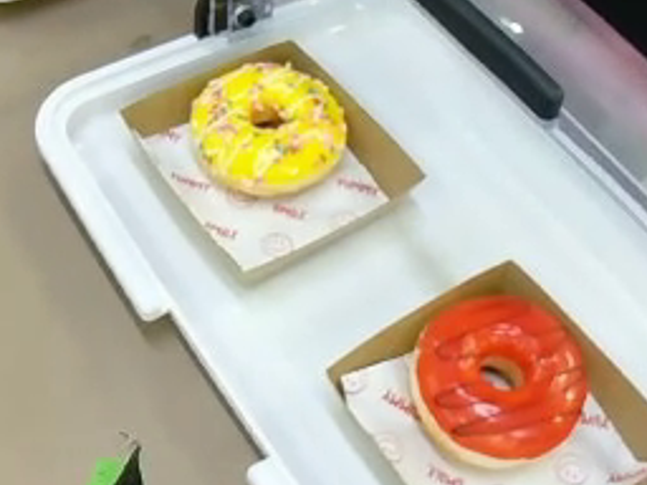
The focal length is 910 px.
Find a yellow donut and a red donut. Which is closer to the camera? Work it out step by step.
Yellow donut: pixel (264, 122), depth ≈ 56.0 cm
Red donut: pixel (499, 375), depth ≈ 47.2 cm
Compare the depths: 47.2 < 56.0
Answer: red donut
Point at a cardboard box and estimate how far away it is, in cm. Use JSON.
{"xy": [157, 114], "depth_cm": 55.4}
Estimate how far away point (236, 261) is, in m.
0.499
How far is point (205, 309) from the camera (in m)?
0.492
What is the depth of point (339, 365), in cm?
45.5
